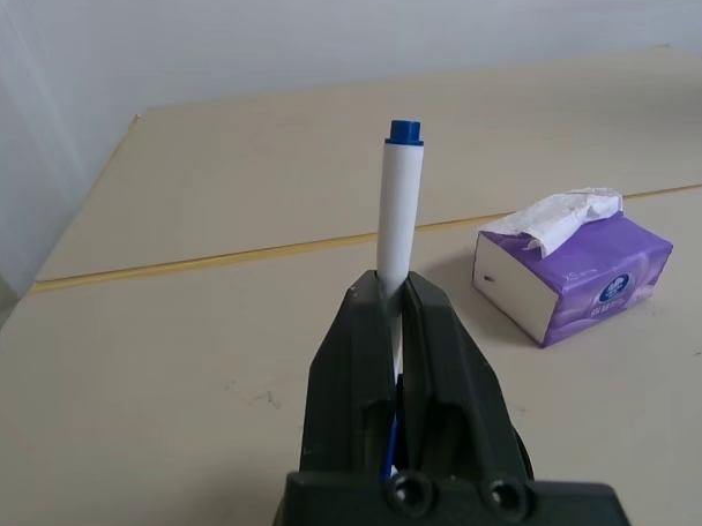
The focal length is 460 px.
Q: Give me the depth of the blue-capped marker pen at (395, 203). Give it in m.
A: 0.117
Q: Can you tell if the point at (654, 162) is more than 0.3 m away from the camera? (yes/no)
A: yes
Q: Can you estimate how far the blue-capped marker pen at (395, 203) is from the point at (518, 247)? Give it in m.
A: 0.267
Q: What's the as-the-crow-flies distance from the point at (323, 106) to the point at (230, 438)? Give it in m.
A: 0.676
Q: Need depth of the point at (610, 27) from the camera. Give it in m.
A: 1.042
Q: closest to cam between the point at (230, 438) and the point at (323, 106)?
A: point at (230, 438)
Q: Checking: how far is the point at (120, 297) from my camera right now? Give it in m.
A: 0.452
